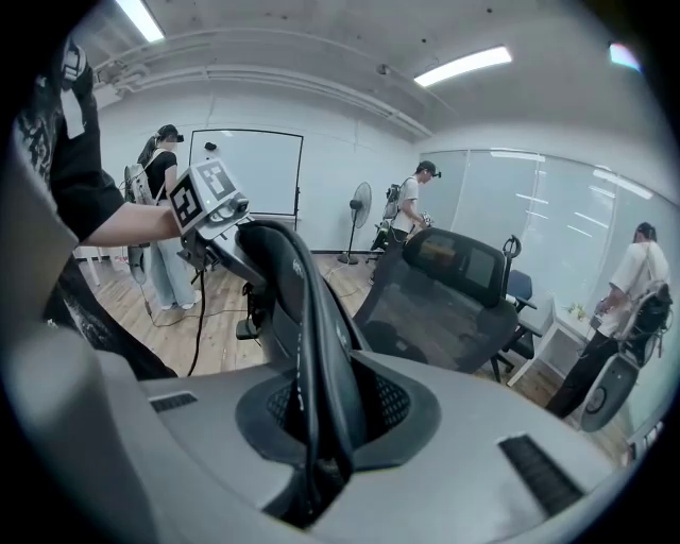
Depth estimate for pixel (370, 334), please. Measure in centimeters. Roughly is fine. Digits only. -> 60
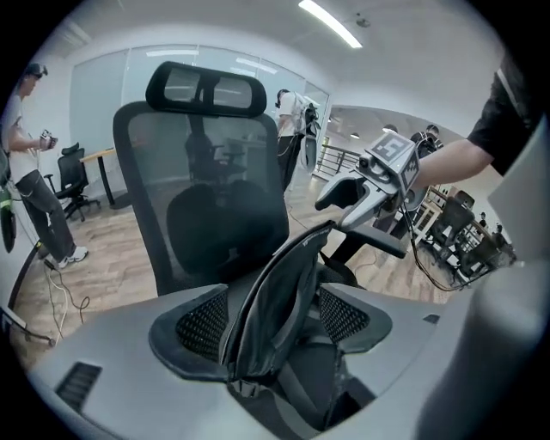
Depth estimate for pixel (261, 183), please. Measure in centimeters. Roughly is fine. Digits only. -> 42
